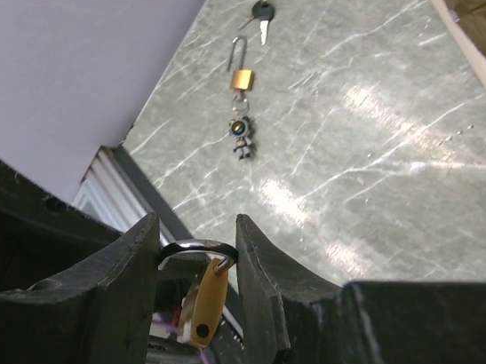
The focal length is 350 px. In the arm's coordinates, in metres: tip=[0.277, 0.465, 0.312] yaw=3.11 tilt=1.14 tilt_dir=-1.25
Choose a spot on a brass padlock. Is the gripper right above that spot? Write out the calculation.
Brass padlock: pixel (243, 76)
Spot straight below the gripper: (369, 224)
Offset right in the picture ~ -0.147 m
Offset up in the picture ~ 0.203 m
Picture right, in the arm's axes = (cos(yaw), sin(yaw)) = (cos(3.11), sin(3.11)) = (-1.000, 0.032)
Picture up, in the arm's axes = (-sin(yaw), cos(yaw)) = (-0.032, -1.000)
Move = offset right * picture right + offset up * picture up = -0.147 * (-1.000, 0.032) + 0.203 * (-0.032, -1.000) = (0.141, -0.208) m
Target = tip + move = (0.277, 0.465) + (0.141, -0.208) = (0.418, 0.257) m
Distance to move = sqrt(0.141**2 + (-0.208)**2) = 0.251 m
Lined up (within 0.02 m)? 0.251 >= 0.02, so no
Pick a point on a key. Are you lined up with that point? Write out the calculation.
Key: pixel (262, 10)
Spot straight below the gripper: (369, 224)
Offset right in the picture ~ -0.114 m
Offset up in the picture ~ 0.293 m
Picture right, in the arm's axes = (cos(yaw), sin(yaw)) = (cos(3.11), sin(3.11)) = (-1.000, 0.032)
Picture up, in the arm's axes = (-sin(yaw), cos(yaw)) = (-0.032, -1.000)
Move = offset right * picture right + offset up * picture up = -0.114 * (-1.000, 0.032) + 0.293 * (-0.032, -1.000) = (0.105, -0.297) m
Target = tip + move = (0.277, 0.465) + (0.105, -0.297) = (0.382, 0.168) m
Distance to move = sqrt(0.105**2 + (-0.297)**2) = 0.315 m
Lined up (within 0.02 m)? 0.315 >= 0.02, so no
